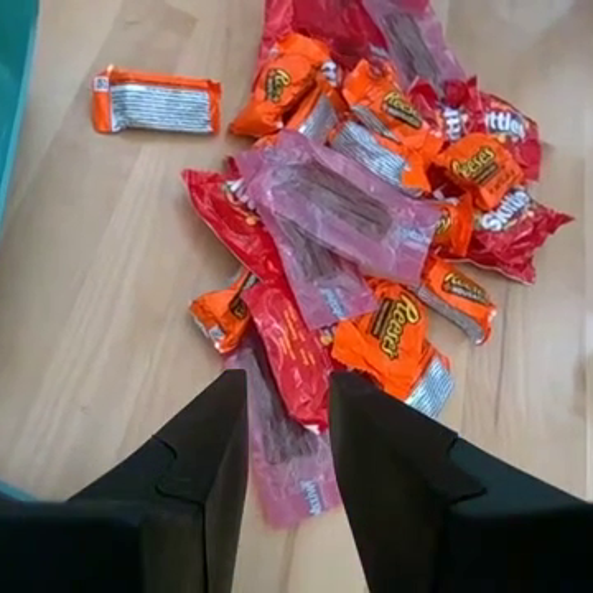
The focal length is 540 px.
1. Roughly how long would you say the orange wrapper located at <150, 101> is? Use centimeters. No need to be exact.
8
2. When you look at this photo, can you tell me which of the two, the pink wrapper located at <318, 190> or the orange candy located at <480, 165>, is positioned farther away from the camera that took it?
orange candy
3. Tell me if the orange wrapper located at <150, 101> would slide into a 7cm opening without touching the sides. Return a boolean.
True
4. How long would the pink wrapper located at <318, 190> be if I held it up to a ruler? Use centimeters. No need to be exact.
12
